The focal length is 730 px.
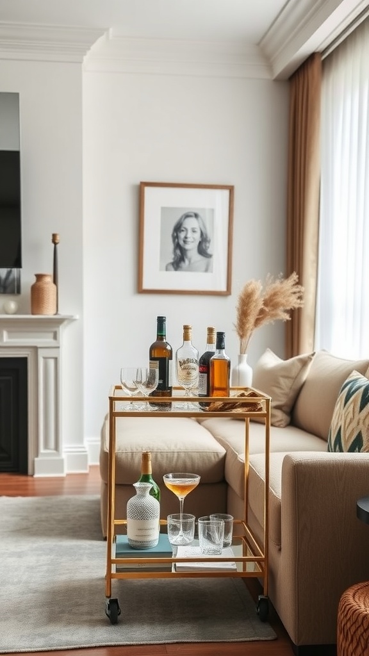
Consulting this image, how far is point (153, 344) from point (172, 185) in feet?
9.05

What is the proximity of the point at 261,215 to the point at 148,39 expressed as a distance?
146 centimetres

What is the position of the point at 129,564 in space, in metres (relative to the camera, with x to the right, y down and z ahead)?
(-0.20, 0.85, 2.60)

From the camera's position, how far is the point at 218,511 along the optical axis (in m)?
3.43

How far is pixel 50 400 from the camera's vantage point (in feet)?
15.7

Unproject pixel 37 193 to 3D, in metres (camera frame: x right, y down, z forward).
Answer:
(-0.99, -0.91, 4.89)

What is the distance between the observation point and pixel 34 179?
488 centimetres

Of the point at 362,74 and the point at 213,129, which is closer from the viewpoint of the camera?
the point at 362,74

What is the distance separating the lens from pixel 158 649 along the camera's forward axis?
2332 mm

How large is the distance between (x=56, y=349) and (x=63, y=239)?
74cm

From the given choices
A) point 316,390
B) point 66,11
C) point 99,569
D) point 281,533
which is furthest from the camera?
point 66,11

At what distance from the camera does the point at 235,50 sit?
516cm

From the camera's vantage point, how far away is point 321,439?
3516 millimetres

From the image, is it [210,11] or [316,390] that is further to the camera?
[210,11]

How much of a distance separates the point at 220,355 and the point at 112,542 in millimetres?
792

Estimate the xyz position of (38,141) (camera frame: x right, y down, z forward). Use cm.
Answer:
(-98, -125, 487)

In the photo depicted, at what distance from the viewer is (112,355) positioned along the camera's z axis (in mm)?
5203

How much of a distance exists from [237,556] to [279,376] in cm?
146

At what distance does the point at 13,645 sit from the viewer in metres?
2.33

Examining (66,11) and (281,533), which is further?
(66,11)

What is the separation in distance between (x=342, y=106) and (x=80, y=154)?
1733mm

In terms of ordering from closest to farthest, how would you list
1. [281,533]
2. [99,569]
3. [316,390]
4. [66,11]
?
[281,533] < [99,569] < [316,390] < [66,11]

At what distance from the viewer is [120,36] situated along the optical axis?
4992 millimetres
